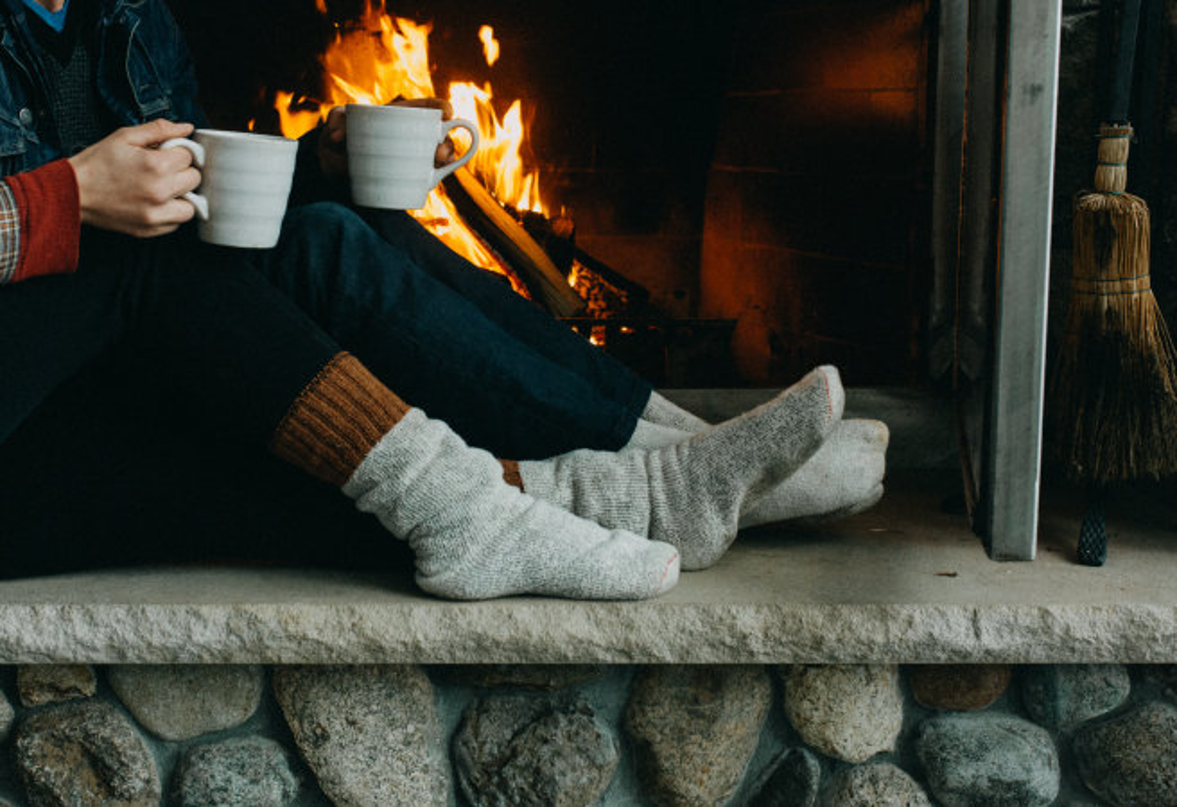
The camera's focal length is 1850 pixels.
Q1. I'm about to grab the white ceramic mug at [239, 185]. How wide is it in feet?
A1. 0.3

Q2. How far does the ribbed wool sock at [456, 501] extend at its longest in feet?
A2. 1.1

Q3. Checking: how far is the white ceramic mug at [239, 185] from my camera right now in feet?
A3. 4.9

